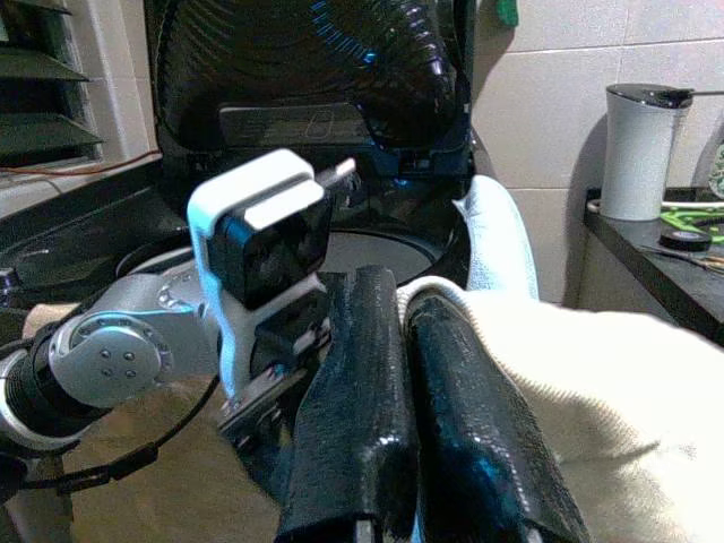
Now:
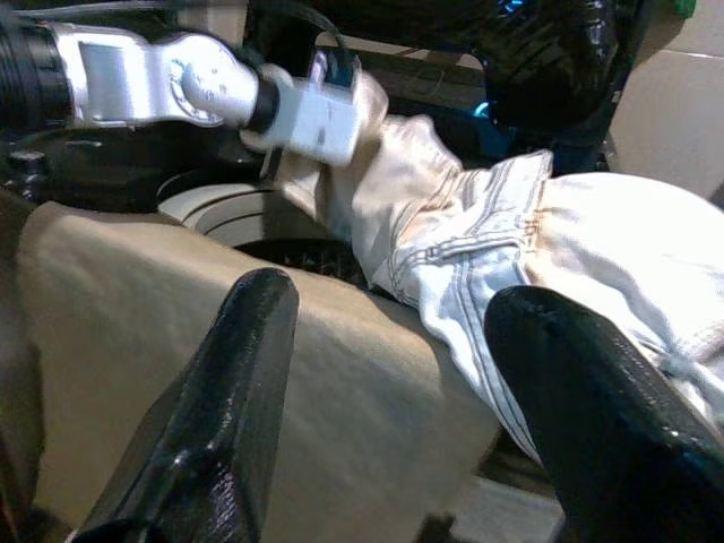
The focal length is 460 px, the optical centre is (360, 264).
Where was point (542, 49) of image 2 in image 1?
[399, 86]
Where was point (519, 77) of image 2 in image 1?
[390, 109]
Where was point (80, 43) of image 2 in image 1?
moved
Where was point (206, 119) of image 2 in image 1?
moved
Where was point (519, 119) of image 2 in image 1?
[400, 141]
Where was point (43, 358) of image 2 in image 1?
hidden
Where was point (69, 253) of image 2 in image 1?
hidden
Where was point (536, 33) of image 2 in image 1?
[392, 74]
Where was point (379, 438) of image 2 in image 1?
hidden
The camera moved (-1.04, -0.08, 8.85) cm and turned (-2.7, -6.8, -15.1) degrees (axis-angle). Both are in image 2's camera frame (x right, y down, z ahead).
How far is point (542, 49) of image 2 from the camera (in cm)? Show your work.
Match in image 1: (399, 86)
Lens distortion: small
With the camera's turn undone = (399, 86) rotated by (2.7, 6.8, 15.1) degrees = (506, 81)
Shift in x = 506 - 542 = -36 px
Pixels from centre = 506 - 360 = 146 px
Depth = (focal length * move right - pixels from centre * move ahead) / shift = (460 * (-1.04) - 146 * 8.85) / (-36) = (-478.4 - 1292.1) / (-36) = -1770.5 / (-36) = 49.2 cm
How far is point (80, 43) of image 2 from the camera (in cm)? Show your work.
Match in image 1: it moved, so can't triangulate
Estimated depth ≈ 26.8 cm
